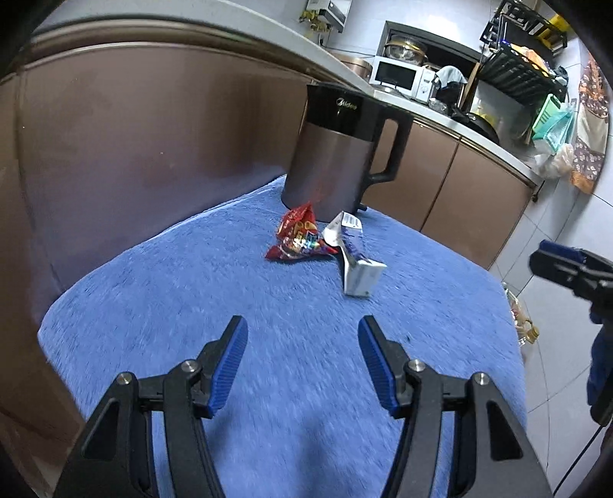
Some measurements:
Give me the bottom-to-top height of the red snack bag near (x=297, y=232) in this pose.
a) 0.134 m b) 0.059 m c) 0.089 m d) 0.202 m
b
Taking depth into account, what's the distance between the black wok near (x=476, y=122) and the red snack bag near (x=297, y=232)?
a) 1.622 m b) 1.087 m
b
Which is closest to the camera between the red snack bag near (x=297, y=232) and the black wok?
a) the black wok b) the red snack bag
b
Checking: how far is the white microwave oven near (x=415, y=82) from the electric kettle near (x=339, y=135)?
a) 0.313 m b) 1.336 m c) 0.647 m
b
